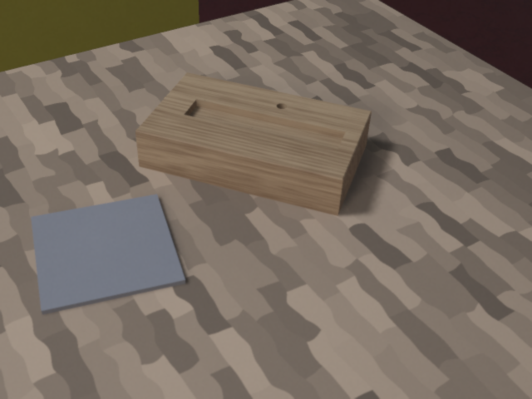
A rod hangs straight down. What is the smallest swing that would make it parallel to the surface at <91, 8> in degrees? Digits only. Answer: 0
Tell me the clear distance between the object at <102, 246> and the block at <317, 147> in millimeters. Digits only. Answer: 22
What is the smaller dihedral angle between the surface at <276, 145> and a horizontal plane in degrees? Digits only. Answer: 0
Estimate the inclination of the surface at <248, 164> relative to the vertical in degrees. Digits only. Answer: 0
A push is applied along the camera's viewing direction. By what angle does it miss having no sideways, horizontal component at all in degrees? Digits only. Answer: 50
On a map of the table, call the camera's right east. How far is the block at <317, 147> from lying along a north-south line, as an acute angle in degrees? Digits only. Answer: 73
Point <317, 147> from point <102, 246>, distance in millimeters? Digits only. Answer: 131
